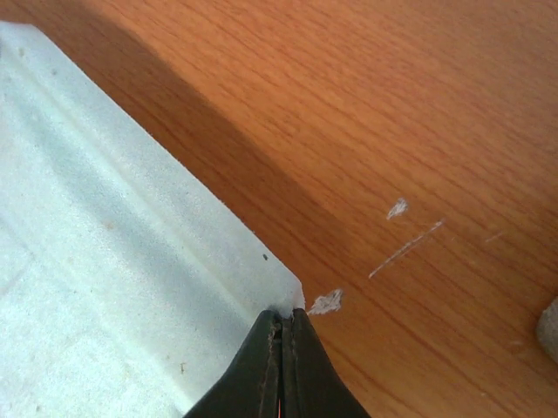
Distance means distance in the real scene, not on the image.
What is the distance between pixel (x=38, y=144) and pixel (x=342, y=281), measured point to point?
Answer:
11.7 centimeters
What is the distance between pixel (x=25, y=260) and pixel (x=277, y=322), measured point to point?
Answer:
9.7 centimeters
What is the distance between pixel (x=500, y=211) and pixel (x=102, y=205), measured point to point?
Answer:
13.0 centimeters
